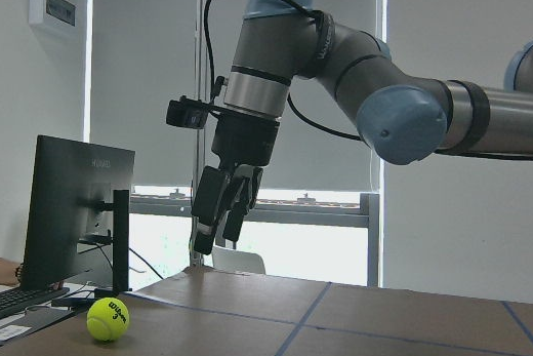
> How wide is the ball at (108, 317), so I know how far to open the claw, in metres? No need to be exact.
Around 0.07 m, I'd say.
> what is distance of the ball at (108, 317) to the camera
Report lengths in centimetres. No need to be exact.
76 cm, roughly.
